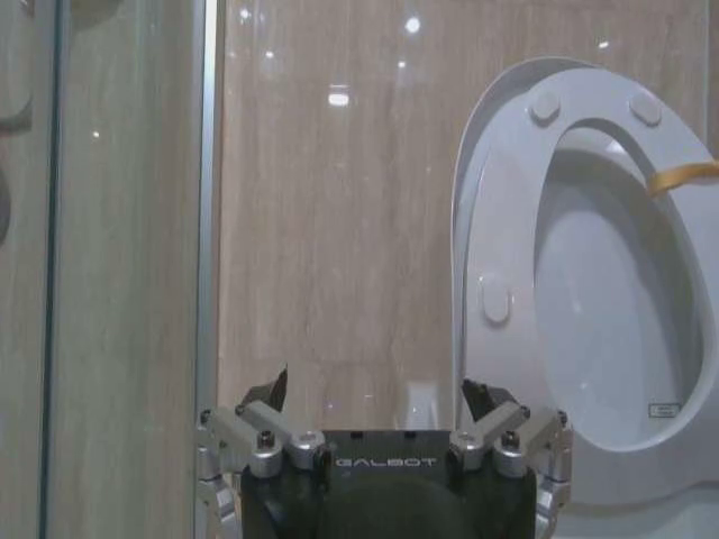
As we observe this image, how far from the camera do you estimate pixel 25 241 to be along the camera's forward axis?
720 mm

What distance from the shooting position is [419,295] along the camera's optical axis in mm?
774

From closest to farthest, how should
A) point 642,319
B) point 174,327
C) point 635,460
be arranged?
point 635,460
point 642,319
point 174,327

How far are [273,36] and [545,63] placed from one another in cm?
54.5

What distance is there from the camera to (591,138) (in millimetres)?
491

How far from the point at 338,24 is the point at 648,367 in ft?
2.41

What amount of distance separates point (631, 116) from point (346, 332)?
0.54 m

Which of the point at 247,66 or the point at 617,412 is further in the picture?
the point at 247,66

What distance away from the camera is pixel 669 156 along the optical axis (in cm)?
45.4

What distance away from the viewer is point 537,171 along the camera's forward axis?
1.492ft

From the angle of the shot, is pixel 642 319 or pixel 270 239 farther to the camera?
pixel 270 239

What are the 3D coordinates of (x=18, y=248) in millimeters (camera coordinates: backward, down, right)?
(-721, -40, -672)

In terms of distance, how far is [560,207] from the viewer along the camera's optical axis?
512mm

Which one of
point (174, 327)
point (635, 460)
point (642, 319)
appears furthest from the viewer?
point (174, 327)

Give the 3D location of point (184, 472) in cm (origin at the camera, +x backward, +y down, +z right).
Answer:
(-66.1, 26.7, -31.8)

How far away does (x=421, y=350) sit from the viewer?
2.516 ft

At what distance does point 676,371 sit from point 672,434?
114 mm

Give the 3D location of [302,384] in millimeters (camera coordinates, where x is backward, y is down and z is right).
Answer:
(-743, 166, -117)

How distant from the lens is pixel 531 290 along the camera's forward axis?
16.52 inches

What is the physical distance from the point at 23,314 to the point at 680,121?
111.8cm

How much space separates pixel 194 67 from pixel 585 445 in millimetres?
815

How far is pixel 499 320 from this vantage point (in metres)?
0.40
